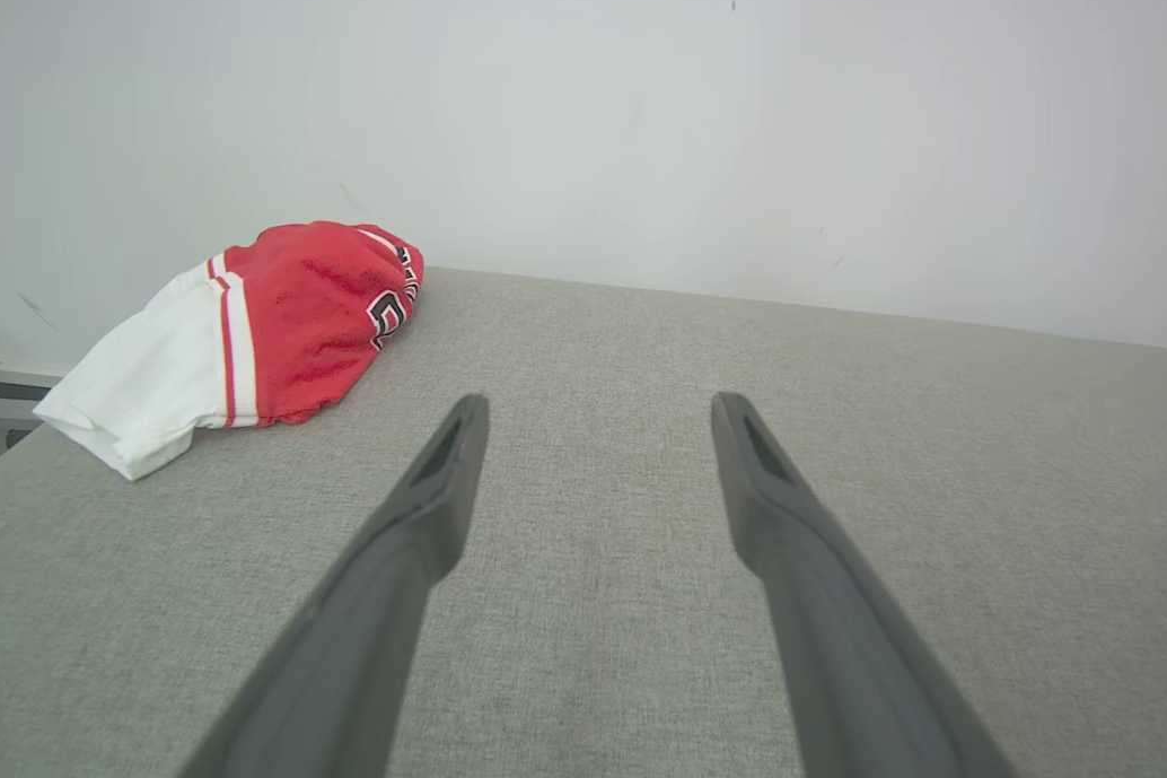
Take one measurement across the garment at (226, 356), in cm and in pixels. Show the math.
Actual size ≈ 24.5 cm
Opposite edges: (74, 439), (419, 252)
Size in the image = √((419 - 74)² + (439 - 252)²) = 392 px
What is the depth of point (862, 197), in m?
0.619
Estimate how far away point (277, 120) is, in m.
0.586
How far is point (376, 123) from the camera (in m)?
0.587
